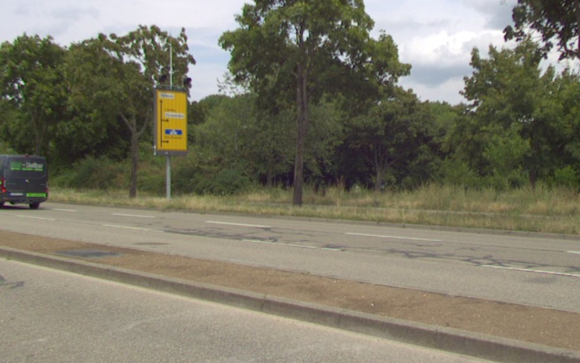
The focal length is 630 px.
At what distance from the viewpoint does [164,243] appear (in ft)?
50.3

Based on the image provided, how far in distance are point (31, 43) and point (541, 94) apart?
31.3 meters

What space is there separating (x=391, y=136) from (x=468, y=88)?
6.59m

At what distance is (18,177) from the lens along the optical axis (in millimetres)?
25677

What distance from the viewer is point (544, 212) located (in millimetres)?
23332

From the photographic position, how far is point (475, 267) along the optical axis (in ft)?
35.7

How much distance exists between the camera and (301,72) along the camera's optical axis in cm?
2560

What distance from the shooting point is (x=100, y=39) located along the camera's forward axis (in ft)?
108

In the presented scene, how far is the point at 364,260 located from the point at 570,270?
3576mm

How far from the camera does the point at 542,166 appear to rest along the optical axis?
124 ft

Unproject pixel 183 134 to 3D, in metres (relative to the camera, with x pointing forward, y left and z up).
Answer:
(31.41, 5.22, 2.26)

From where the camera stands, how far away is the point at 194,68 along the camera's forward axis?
1385 inches

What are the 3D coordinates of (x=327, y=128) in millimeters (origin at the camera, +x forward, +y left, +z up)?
(40448, -2450, 3291)

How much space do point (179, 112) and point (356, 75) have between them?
31.1ft

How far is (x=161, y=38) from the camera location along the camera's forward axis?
33.3 meters

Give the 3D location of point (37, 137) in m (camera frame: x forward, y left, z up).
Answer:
(42.45, 16.48, 2.84)

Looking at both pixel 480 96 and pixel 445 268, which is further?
pixel 480 96

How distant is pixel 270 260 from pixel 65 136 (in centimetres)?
3810

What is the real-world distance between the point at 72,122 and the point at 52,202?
1536 centimetres

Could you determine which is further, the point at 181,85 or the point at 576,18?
the point at 181,85

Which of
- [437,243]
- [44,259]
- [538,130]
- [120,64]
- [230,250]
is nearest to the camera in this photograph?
[44,259]

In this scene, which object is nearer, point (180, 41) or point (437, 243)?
point (437, 243)

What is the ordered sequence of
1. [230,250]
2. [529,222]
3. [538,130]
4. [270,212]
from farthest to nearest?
[538,130], [270,212], [529,222], [230,250]
